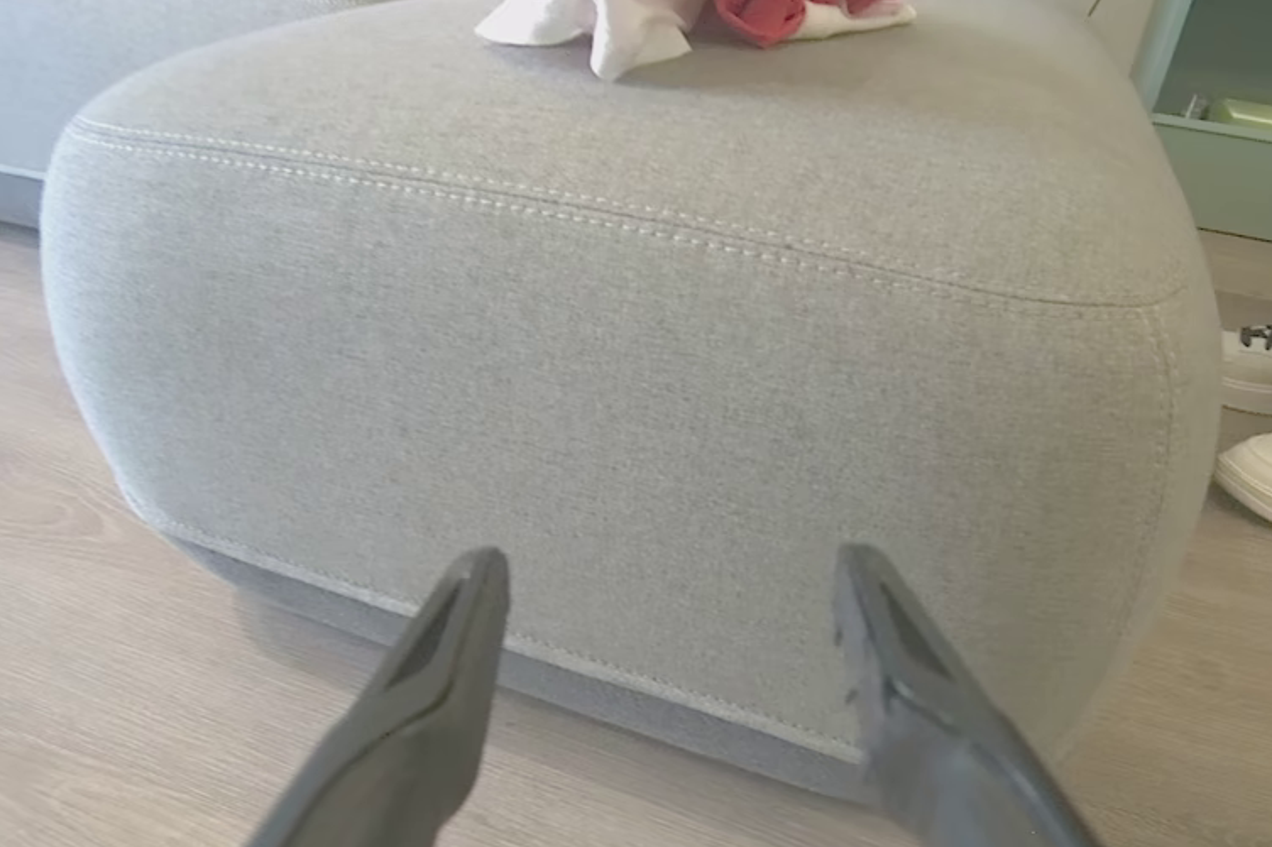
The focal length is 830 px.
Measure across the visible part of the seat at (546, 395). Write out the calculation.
Physical size ≈ 53.9 cm
Edges: (84, 416), (1217, 365)
Apparent size = √((1217 - 84)² + (416 - 365)²) = 1134 px
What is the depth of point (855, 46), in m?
0.417
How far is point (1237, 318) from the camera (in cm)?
115.8
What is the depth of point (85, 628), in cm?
55.8
